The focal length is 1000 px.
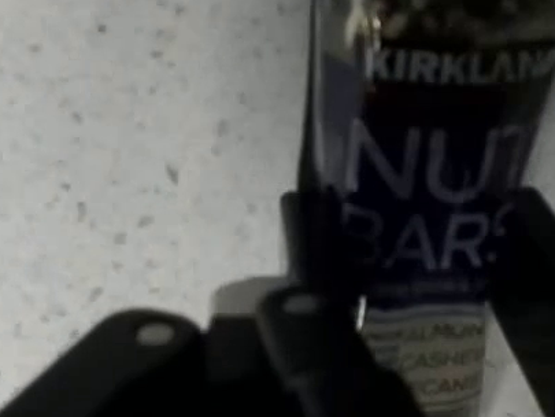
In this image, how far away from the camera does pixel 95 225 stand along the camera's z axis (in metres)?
0.199

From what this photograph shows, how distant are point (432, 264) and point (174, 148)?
0.214ft

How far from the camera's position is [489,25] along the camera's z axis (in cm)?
13.0

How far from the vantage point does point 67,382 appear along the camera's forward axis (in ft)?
0.362

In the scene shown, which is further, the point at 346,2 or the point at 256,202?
the point at 256,202

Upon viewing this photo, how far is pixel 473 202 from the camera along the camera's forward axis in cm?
14.4

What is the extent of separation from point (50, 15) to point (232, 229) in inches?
2.34

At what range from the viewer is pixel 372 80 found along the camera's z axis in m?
0.133

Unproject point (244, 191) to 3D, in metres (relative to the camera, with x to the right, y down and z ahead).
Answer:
(-0.007, -0.004, 0.203)

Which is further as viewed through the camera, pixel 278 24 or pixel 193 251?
pixel 193 251

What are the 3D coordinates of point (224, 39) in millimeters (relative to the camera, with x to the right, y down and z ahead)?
(-10, -31, 184)

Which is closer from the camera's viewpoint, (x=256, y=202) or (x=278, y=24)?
(x=278, y=24)

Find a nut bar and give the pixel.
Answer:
[435,120]

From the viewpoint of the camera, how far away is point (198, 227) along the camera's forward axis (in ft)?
0.674

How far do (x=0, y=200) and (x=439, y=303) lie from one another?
0.289 feet

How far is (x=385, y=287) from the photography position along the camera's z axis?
151 millimetres

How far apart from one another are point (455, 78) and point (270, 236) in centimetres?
8.5

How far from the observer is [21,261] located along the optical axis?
200mm
